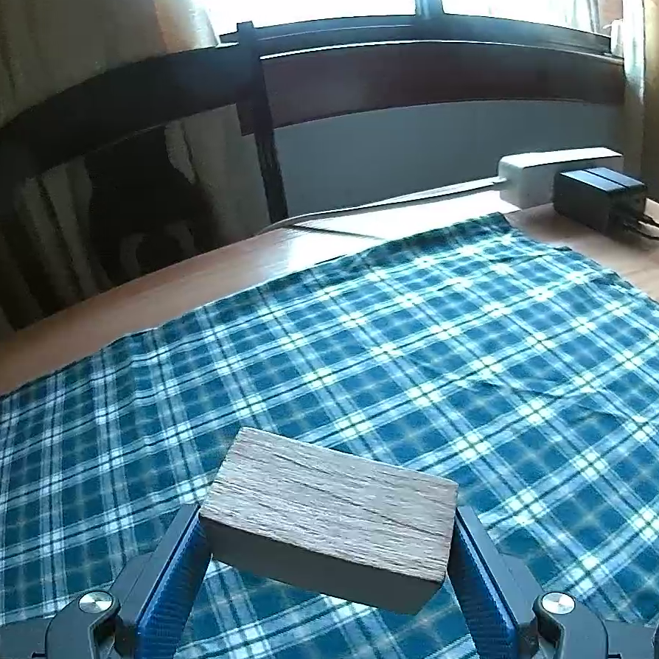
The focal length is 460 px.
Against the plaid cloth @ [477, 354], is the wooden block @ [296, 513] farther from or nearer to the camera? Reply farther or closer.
closer
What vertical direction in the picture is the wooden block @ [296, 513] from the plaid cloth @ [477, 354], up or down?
down
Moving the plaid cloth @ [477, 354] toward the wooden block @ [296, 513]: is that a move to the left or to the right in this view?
left
